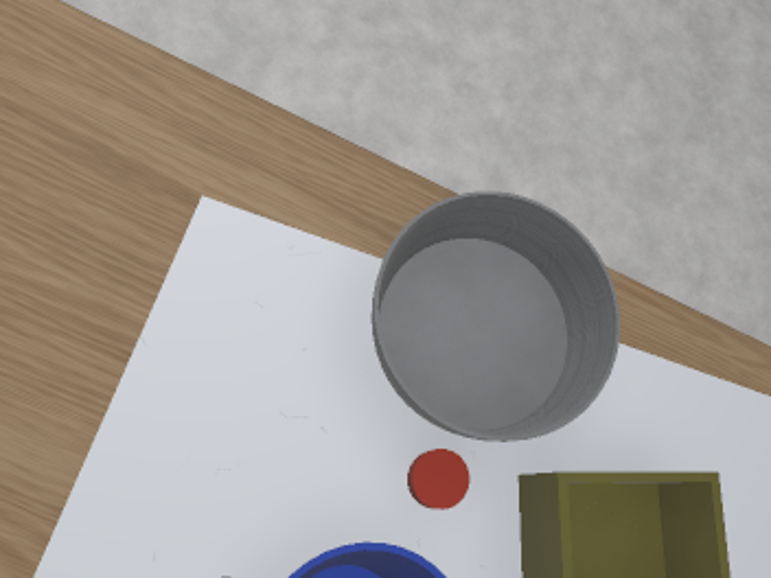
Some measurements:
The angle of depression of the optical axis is 72 deg.
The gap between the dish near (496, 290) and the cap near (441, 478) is 1 centimeter.
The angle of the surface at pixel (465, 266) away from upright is 90 deg.
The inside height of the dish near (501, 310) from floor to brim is 5 centimeters.
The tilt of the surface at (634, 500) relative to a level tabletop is 0 deg.
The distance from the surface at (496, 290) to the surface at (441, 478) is 11 centimeters.
